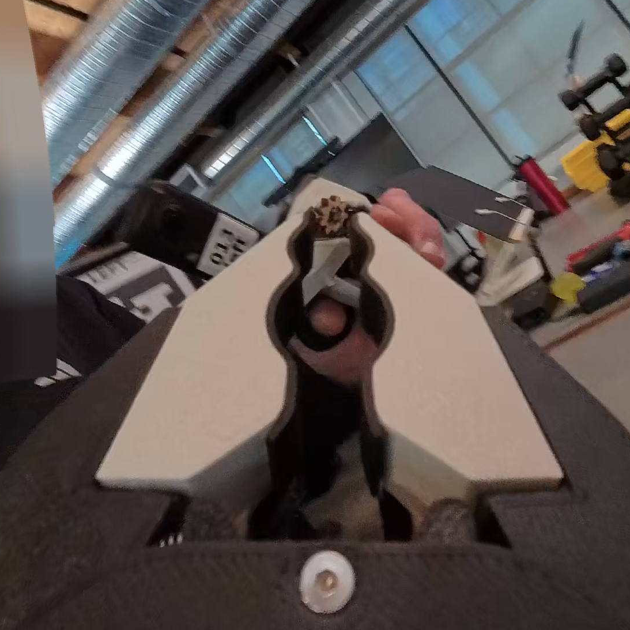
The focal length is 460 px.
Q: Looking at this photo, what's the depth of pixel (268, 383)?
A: Around 8.0cm.
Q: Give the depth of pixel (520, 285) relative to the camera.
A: Around 96.7cm.
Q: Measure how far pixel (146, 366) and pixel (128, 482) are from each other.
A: Around 2.2cm.
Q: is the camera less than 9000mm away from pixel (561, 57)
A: Yes.
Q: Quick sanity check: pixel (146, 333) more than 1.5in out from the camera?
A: Yes.
